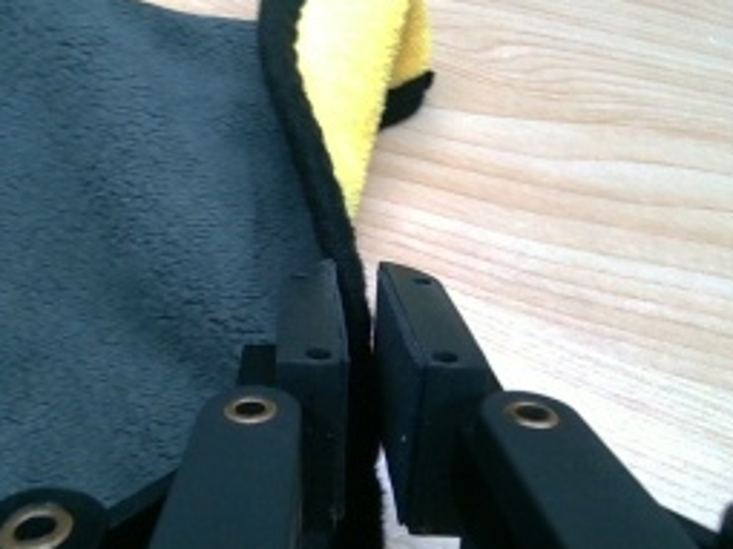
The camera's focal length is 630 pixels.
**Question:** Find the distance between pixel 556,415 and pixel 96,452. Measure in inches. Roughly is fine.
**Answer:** 3 in

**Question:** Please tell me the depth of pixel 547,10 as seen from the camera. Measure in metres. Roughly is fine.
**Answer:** 0.23 m

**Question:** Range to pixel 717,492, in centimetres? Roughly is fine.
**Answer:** 13 cm

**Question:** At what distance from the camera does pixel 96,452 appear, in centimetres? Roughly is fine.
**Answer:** 9 cm

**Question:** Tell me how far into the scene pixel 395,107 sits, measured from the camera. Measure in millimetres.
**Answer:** 186 mm

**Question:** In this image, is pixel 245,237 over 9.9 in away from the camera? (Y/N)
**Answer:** N

